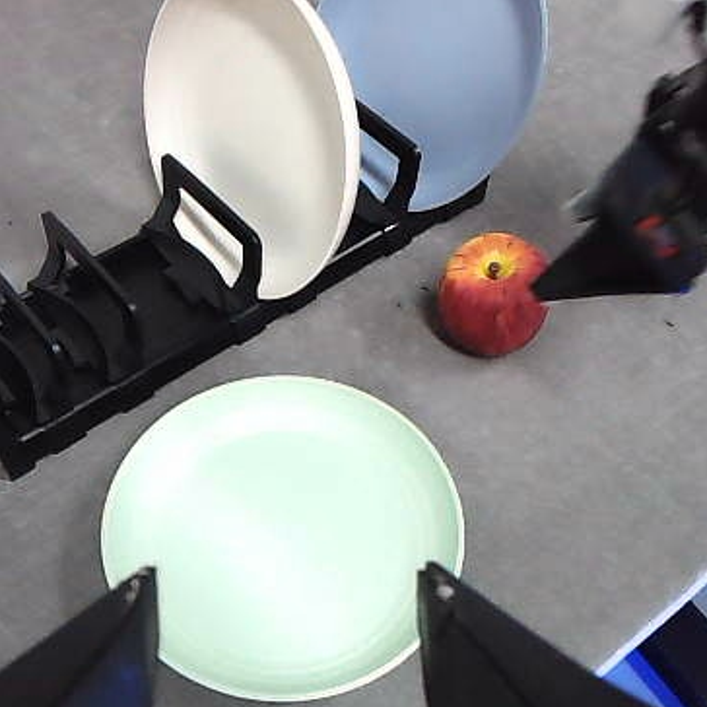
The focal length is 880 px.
(1) What would you say the width of the apple is? Measure in inches.
Solution: 2.4 inches.
(2) Checking: how far is the green plate from my camera right now? Measure in inches.
Solution: 20.1 inches.
